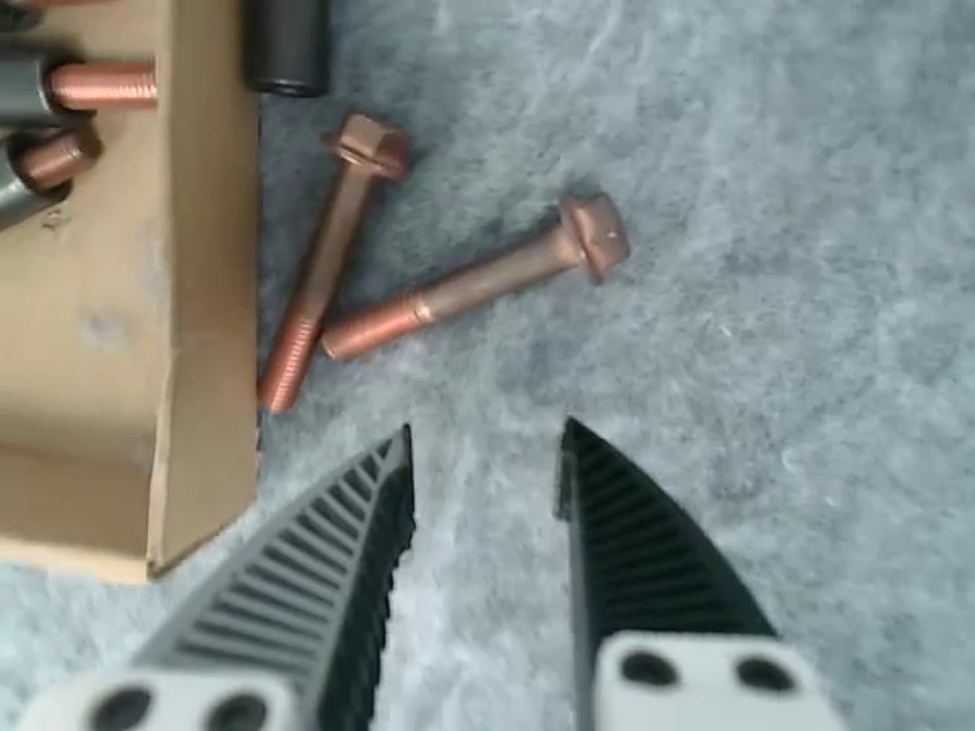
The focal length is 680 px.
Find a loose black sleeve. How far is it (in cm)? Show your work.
Pixel: (287, 37)
Edge pixels: (242, 48), (329, 48)
Apparent span = 329 - 242 = 87 px
Physical span: about 2.0 cm
Depth = focal length * physical span / apparent span = 680 * 2.0 / 87 = 15.6 cm
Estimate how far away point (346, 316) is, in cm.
17.7
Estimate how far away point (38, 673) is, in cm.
23.4
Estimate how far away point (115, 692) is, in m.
0.07
